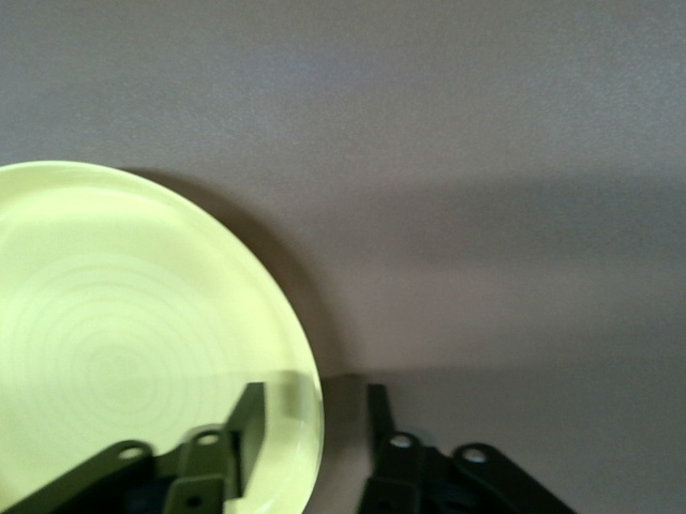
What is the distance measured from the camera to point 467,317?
15.2cm

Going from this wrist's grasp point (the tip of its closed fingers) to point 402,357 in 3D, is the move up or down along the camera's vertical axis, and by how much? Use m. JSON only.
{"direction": "up", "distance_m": 0.022}

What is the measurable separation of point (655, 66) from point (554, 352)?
0.100m

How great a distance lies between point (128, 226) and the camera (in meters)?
0.153

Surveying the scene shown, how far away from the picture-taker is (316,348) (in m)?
0.161

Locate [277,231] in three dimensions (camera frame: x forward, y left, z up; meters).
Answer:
(0.153, 0.025, 0.010)

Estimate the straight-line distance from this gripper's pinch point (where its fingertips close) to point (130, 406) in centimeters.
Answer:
8.0

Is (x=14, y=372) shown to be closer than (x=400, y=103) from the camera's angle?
No

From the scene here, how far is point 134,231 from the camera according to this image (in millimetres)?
153

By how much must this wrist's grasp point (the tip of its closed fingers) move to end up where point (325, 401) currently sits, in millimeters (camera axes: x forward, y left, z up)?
(2, -3, 3)

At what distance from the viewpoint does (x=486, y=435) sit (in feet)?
0.528

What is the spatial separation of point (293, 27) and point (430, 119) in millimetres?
56

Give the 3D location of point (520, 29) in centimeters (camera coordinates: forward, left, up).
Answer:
(13.2, -5.6, 7.4)

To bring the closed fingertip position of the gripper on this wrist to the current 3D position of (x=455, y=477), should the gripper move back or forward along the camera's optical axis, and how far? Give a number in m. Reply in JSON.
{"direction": "back", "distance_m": 0.057}

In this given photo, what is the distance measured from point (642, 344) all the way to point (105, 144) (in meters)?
0.210

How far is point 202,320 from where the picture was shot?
0.160m

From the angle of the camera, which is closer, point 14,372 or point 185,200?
point 185,200

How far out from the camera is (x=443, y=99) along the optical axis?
138mm

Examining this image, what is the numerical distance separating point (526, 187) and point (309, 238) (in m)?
0.078

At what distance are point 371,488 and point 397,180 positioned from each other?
0.096 m

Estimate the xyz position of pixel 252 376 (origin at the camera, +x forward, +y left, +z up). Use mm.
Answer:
(162, 37, -46)

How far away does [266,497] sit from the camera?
17.0 centimetres

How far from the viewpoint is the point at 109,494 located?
0.317 feet

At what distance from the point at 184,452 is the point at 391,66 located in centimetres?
13.4
